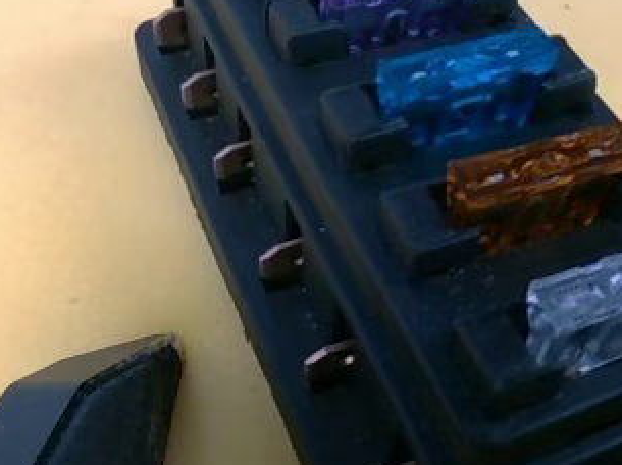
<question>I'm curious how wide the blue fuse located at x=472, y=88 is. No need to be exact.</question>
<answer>11 mm</answer>
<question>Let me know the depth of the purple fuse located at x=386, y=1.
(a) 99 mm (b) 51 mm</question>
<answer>(a)</answer>
